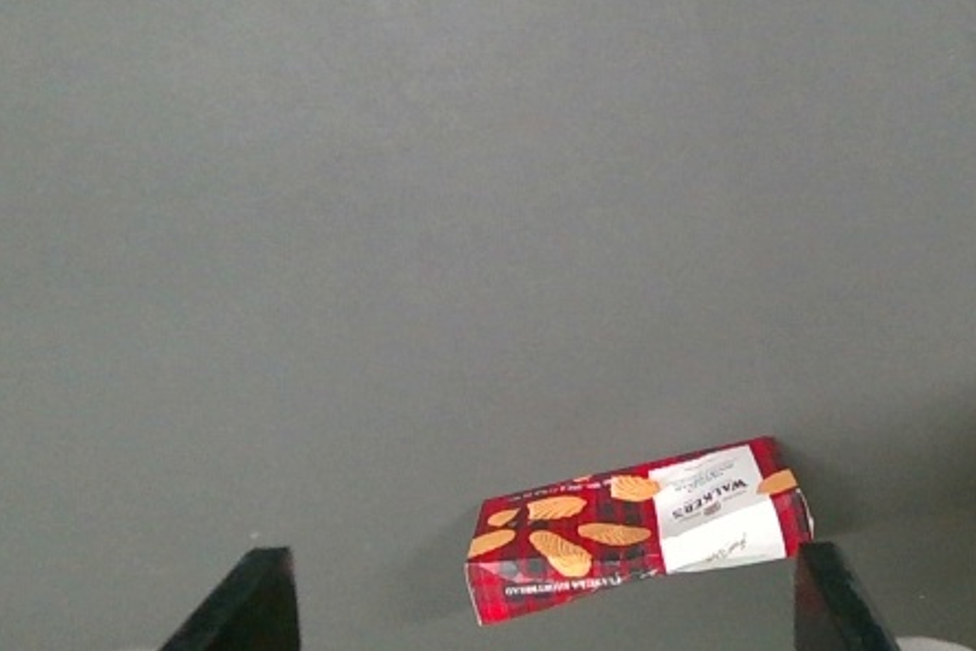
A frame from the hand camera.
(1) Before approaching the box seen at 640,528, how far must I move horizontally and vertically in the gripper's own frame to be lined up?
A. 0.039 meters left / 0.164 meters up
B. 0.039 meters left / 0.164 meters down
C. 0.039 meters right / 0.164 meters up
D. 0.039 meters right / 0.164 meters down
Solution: D
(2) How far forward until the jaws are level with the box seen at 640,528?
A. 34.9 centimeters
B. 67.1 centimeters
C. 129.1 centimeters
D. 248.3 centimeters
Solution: A
